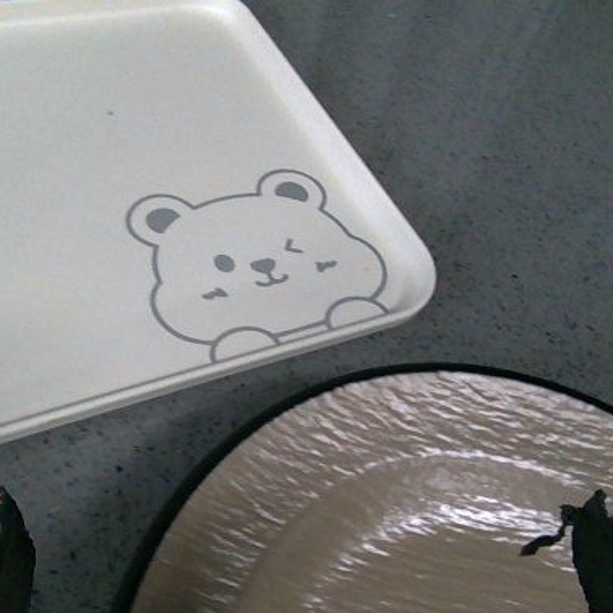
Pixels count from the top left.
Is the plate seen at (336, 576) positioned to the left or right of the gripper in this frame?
right
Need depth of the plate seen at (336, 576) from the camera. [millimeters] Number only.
192
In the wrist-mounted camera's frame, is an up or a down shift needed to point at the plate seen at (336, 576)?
down
